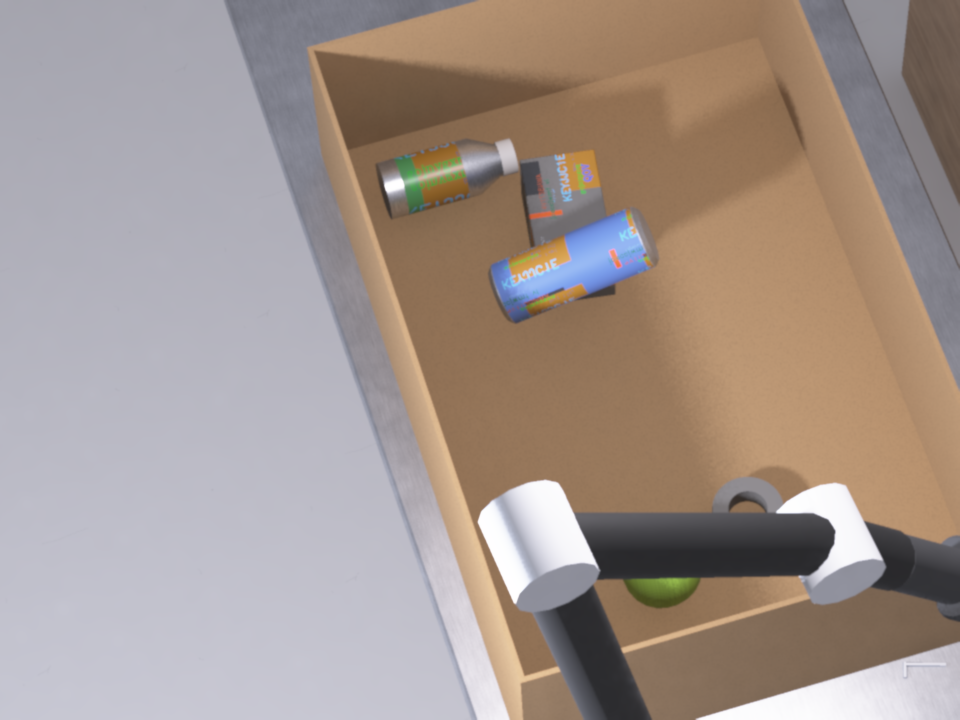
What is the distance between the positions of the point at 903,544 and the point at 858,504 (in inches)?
20.97

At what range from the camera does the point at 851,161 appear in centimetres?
322.5

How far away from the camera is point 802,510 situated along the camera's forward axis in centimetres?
265.9

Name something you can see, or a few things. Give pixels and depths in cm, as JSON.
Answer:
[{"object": "bottle", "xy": [443, 174], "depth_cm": 334.6}]

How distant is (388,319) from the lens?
322.7 cm

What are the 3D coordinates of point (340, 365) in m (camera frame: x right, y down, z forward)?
(-0.150, 0.006, 4.250)

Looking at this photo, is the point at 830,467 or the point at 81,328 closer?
the point at 830,467

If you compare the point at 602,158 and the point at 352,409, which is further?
the point at 352,409

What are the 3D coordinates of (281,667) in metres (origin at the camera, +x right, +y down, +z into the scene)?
(-0.205, 0.317, 4.083)

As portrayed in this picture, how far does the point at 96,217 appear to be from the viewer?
434.9 cm

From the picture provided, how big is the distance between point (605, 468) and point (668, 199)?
26.3 centimetres

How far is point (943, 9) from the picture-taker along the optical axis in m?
4.14

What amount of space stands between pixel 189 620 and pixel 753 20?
3.401 feet

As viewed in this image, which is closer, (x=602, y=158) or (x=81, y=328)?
(x=602, y=158)

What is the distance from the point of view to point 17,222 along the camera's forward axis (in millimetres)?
4349

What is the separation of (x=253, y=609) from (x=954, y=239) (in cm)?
86.5

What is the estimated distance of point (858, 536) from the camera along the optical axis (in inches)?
104.32

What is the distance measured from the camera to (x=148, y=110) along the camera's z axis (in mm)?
4412
